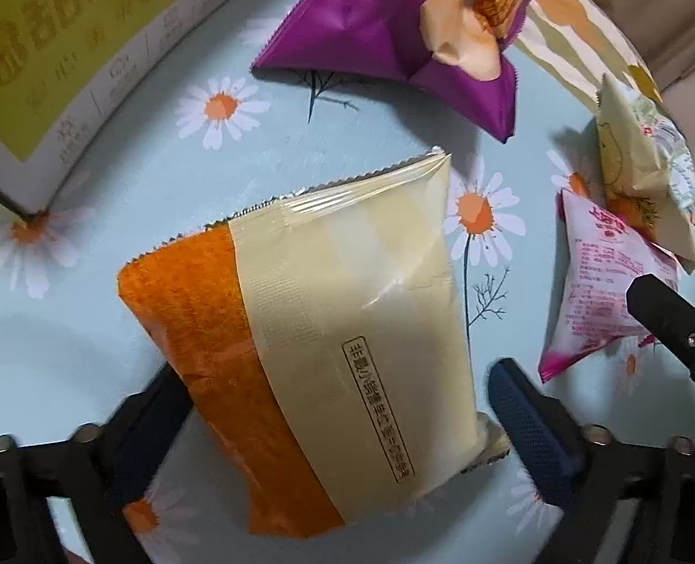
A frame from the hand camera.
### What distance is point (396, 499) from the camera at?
About 9 centimetres.

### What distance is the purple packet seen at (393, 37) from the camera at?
About 12 centimetres.

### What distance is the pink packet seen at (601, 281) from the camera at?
About 14 centimetres.

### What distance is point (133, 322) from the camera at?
About 11 centimetres.

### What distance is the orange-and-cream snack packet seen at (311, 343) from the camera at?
About 7 centimetres.

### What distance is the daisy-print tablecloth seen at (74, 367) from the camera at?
About 10 centimetres.

